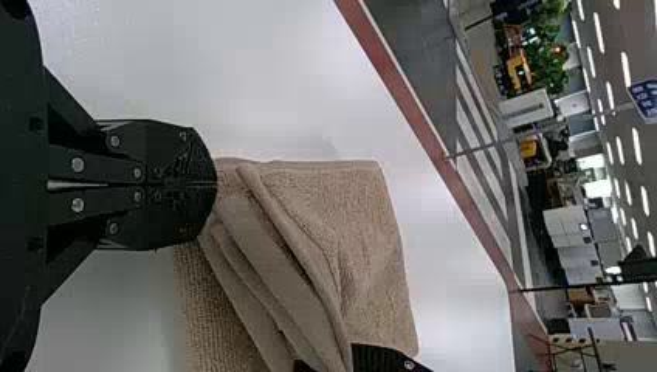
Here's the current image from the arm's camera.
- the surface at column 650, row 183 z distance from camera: 555.5 centimeters
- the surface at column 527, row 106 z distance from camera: 678.4 centimeters
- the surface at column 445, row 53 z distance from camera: 485.7 centimeters
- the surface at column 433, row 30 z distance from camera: 458.3 centimeters
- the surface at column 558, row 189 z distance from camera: 696.1 centimeters
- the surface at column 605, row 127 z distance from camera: 663.2 centimeters
